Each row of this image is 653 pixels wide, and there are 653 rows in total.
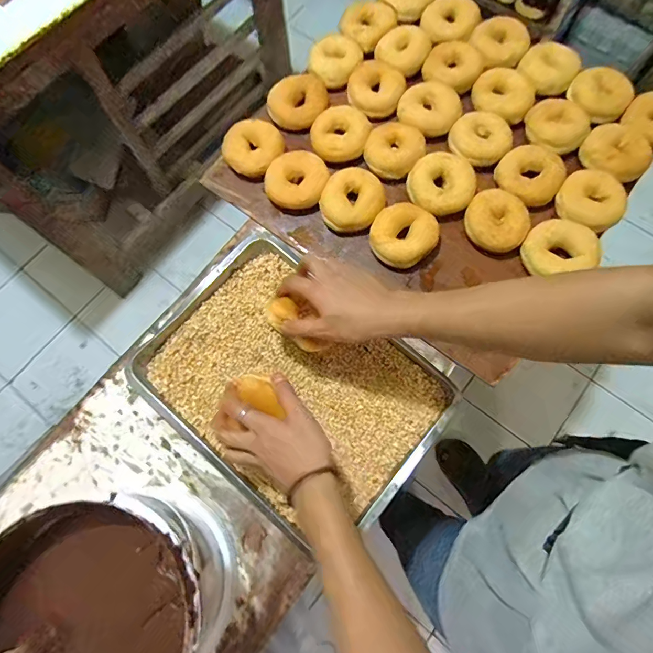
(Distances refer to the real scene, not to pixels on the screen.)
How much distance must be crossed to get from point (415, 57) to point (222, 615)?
2.923 ft

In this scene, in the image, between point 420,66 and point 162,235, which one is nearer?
point 420,66

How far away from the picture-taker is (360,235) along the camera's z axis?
2.170ft

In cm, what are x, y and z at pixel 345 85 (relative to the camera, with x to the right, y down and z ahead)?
(3.2, -41.6, 73.1)

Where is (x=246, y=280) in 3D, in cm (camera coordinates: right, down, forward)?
(-12.1, -7.0, 64.4)

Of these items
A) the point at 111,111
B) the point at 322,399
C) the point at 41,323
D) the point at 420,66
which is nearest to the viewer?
the point at 322,399

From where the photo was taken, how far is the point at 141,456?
582 millimetres

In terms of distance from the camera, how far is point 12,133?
100.2 centimetres

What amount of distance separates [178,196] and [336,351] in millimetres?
1185

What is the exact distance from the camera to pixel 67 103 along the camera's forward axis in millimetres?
1043

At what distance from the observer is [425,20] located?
0.766m

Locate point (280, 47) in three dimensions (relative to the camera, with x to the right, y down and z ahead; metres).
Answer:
(-0.158, -0.958, 1.459)

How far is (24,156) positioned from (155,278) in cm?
57.0

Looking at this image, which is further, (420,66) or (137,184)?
(137,184)

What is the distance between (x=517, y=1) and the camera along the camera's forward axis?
5.022 ft

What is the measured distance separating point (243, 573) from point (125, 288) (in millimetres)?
1255

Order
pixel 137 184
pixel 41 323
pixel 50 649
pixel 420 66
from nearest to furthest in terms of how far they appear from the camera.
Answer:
pixel 50 649 → pixel 420 66 → pixel 137 184 → pixel 41 323

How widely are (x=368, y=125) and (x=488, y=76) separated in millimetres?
235

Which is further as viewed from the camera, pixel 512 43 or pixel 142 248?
pixel 142 248

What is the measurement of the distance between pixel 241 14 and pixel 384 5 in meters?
0.778

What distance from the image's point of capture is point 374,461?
544 millimetres

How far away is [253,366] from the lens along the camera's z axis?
588 mm

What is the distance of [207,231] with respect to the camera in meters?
1.598
